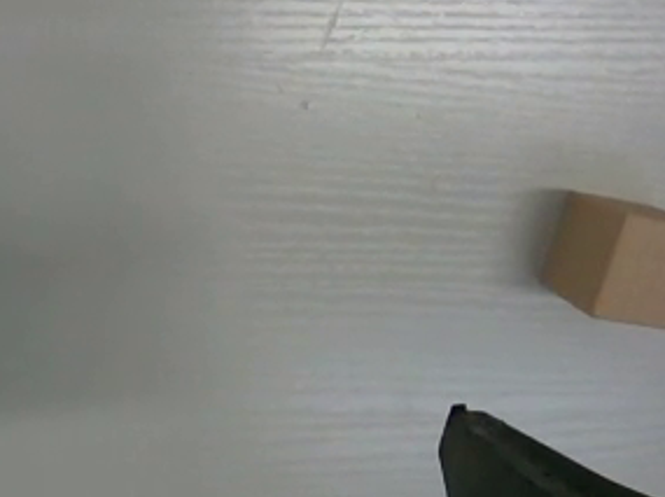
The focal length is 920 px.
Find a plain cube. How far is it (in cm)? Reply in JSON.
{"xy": [626, 262], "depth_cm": 24.4}
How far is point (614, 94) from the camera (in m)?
0.26
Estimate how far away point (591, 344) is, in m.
0.28
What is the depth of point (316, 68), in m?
0.25
